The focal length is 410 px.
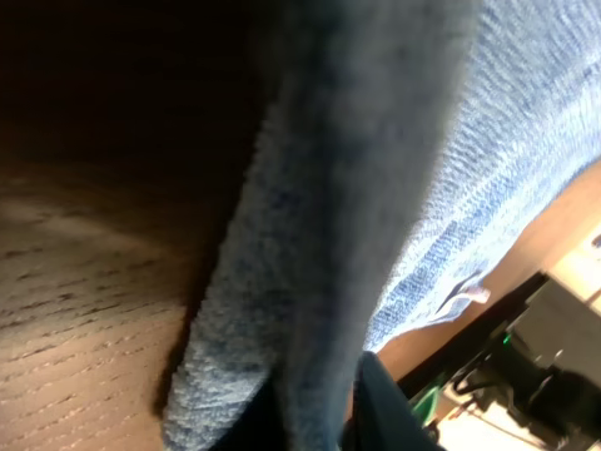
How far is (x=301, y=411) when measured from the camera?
78 millimetres

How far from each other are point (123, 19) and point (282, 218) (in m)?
0.038

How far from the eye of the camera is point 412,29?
61 mm

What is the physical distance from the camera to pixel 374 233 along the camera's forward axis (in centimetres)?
8.5

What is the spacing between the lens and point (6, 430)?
0.075 metres

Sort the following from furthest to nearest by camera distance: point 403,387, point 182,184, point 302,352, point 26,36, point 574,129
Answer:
point 403,387 → point 574,129 → point 302,352 → point 182,184 → point 26,36

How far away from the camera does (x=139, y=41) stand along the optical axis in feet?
0.147

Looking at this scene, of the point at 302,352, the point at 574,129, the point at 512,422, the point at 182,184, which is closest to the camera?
the point at 182,184

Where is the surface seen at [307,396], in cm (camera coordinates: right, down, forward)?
(0.1, 3.4, 8.0)

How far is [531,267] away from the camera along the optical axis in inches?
19.59

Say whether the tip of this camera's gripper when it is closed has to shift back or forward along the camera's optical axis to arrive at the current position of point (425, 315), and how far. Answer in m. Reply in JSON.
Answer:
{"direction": "forward", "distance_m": 0.114}

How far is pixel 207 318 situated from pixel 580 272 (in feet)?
12.153

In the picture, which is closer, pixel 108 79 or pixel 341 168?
pixel 108 79

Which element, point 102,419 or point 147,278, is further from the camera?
point 102,419

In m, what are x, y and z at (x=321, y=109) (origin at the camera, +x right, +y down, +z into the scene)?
(0.003, -0.017, 0.061)

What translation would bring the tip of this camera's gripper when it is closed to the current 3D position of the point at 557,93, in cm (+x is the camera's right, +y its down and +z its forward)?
(7.5, -7.5, 2.6)

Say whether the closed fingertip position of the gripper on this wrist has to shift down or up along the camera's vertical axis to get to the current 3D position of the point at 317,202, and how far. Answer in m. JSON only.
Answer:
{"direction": "up", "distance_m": 0.038}

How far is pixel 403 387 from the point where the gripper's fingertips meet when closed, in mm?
342

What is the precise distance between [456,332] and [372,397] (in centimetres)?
41.8

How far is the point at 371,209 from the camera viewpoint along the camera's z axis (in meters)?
0.080

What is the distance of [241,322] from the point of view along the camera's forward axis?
8.2cm

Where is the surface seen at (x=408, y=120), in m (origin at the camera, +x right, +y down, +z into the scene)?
(0.020, -0.019, 0.072)

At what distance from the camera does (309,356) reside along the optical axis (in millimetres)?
83

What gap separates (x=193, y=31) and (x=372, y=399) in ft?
0.200

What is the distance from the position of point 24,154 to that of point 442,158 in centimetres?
8.3

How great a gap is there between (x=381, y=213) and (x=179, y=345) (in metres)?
0.053

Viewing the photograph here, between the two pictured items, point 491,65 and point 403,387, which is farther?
point 403,387
